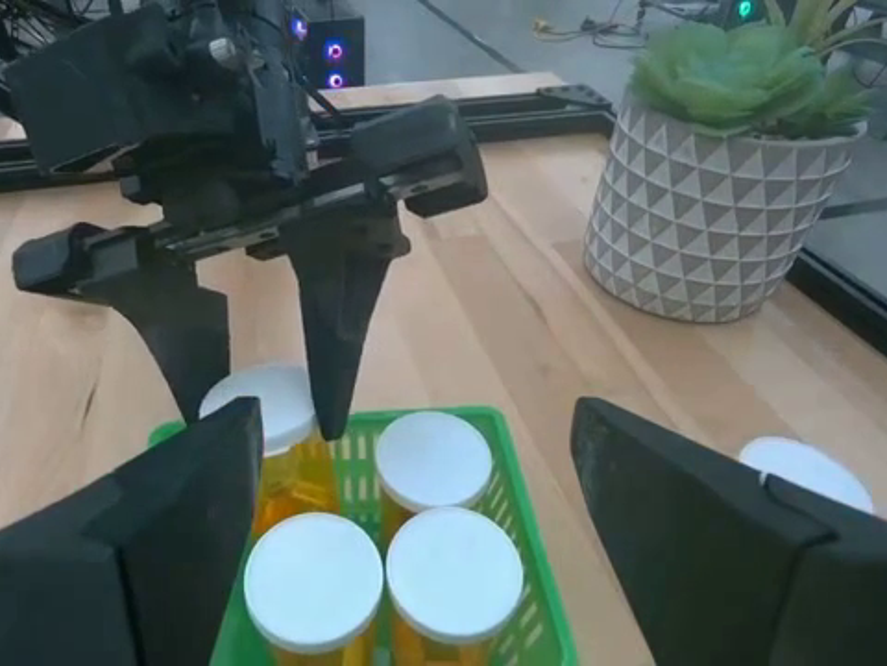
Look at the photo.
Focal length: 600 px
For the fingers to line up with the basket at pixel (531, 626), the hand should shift 4.4 centimetres to the right.
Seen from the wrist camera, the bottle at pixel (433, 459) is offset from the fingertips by 1.5 centimetres to the right.
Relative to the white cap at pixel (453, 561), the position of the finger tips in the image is higher.
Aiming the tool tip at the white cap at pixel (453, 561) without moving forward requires 1.8 centimetres to the right and 8.4 centimetres down.
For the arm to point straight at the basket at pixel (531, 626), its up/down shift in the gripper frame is 10.5 centimetres down.
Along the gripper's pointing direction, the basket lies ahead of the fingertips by 5.6 centimetres.
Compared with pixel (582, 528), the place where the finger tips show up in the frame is higher.
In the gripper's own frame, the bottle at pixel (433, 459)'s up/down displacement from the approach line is 7.1 centimetres down.
